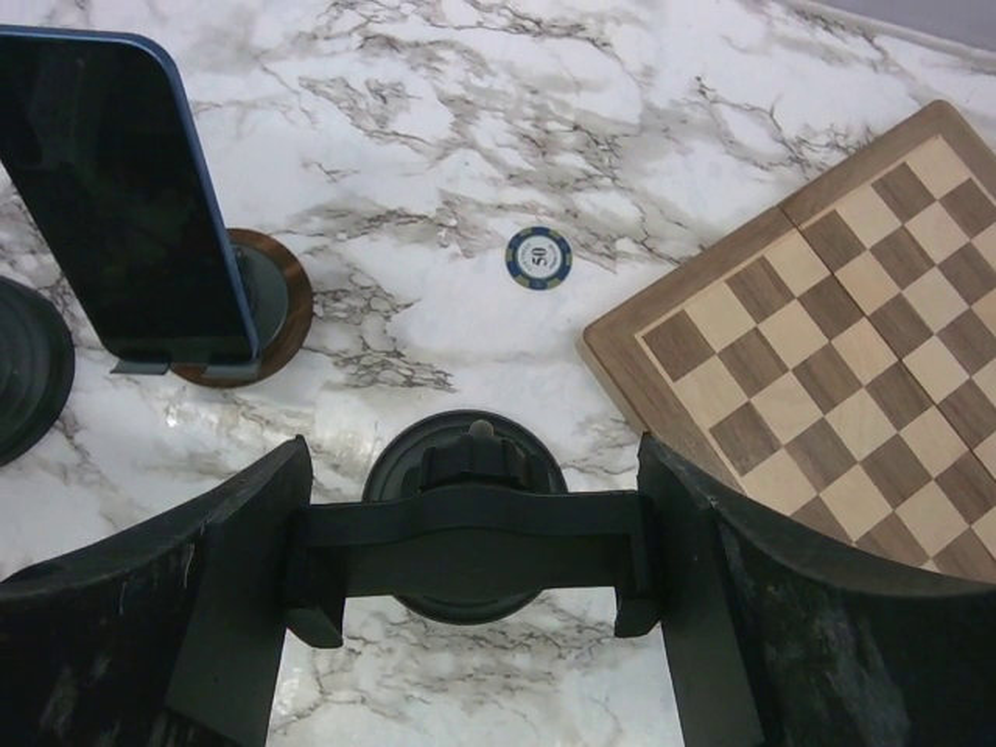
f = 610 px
<question>Which half of the frame is the better place to drop a tool that must not touch the part of the round brown stand at [282, 335], left or right?
Options: right | left</question>
<answer>right</answer>
<question>Which half of a non-mirrored copy of this photo contains the part of the phone stand at [36, 341], left or right?
Options: left | right</question>
<answer>left</answer>
